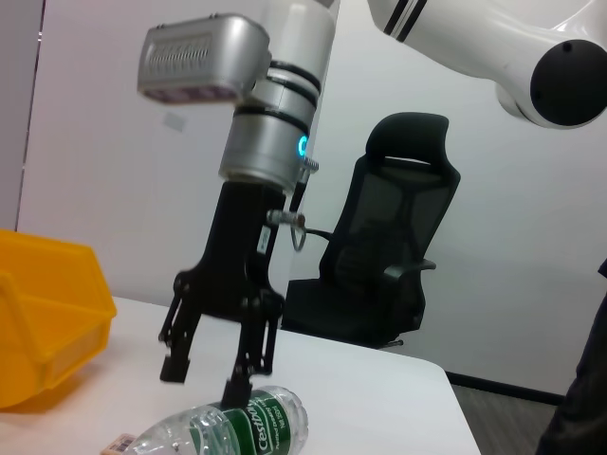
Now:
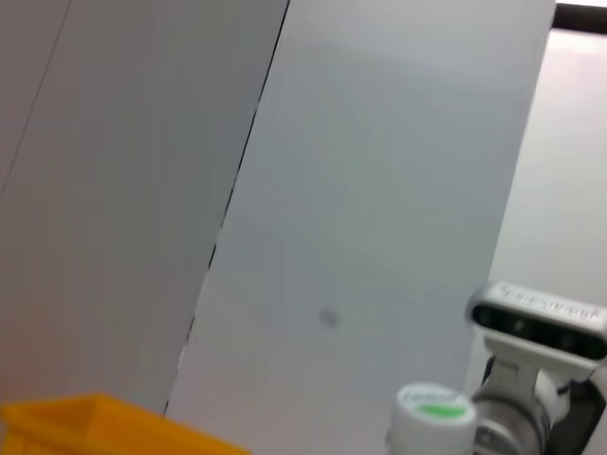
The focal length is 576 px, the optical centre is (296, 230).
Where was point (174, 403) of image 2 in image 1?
[24, 224]
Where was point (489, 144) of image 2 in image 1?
out of view
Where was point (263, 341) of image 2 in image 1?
[108, 153]
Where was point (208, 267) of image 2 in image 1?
[33, 79]
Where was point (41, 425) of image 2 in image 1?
out of view
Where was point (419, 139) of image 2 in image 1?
out of view
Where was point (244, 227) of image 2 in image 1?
[66, 29]
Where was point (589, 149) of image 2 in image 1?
out of view
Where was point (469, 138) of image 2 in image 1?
out of view
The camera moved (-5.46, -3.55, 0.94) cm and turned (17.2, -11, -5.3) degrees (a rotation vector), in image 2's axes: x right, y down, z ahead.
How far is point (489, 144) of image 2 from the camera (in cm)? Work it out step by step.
In image 1: out of view, so can't triangulate
Estimated depth ≈ 83.4 cm
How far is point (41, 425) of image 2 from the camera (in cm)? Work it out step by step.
In image 1: out of view, so can't triangulate
Estimated depth ≈ 47.9 cm
